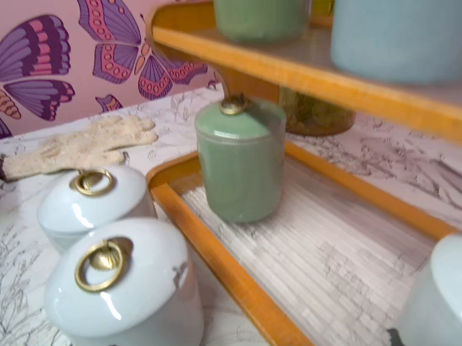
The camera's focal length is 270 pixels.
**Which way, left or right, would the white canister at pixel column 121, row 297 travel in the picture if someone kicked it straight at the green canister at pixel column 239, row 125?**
Right.

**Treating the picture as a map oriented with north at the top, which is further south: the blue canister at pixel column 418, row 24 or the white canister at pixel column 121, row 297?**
The white canister.

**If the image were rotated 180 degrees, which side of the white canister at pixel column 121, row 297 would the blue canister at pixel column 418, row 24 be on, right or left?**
Left.

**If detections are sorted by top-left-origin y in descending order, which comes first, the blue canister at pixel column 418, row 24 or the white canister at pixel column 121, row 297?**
The white canister.

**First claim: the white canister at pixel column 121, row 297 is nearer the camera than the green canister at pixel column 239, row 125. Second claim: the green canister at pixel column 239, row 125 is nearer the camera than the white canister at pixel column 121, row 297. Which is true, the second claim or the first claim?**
The first claim.

